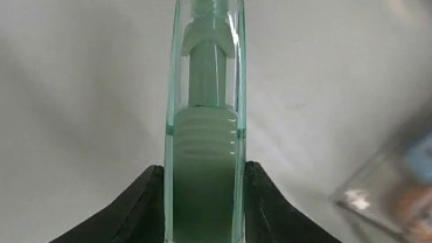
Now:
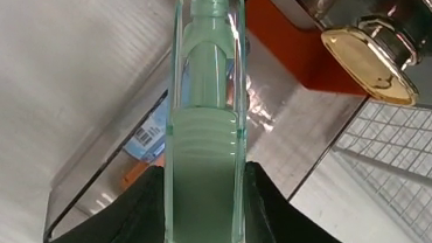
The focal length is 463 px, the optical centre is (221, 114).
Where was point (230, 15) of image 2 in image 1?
moved
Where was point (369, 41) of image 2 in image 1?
out of view
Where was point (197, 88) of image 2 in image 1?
moved
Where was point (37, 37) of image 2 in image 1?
[352, 57]
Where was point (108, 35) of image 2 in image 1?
[406, 65]
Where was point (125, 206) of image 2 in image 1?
on the gripper
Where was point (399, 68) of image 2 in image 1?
out of view
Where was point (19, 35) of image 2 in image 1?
[338, 53]
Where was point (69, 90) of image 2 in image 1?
[367, 110]
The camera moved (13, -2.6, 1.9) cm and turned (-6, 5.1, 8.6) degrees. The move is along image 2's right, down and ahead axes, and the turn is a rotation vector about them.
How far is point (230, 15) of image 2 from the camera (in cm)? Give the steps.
Match in image 1: it moved, so can't triangulate
Depth by eye ≈ 13.3 cm
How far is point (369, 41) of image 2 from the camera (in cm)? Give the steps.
Match in image 1: out of view, so can't triangulate
Depth by eye ≈ 14.8 cm
